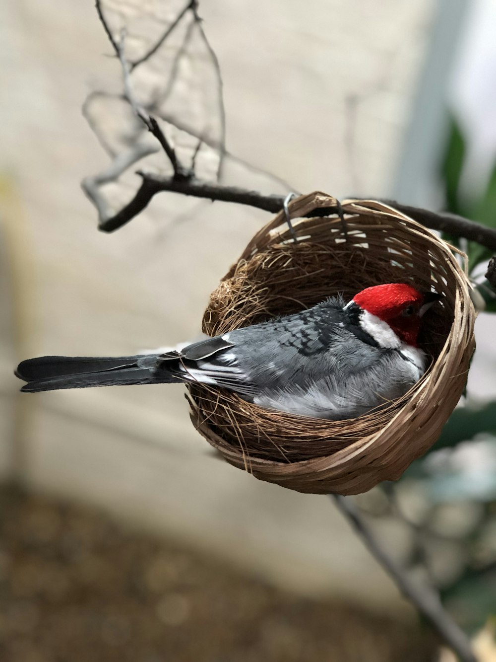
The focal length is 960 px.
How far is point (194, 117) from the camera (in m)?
0.481
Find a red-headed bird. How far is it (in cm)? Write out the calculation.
Pixel: (280, 356)
Opposite edges: (19, 376), (416, 343)
Size in the image = √((416 − 19)² + (376 − 343)²) = 398 px
Physical size ≈ 16.5 cm
Distance = focal length × physical size / size in the image = 960 × 16.5 / 398 = 39.8 cm
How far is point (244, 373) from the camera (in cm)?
39.1
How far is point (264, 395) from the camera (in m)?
0.393
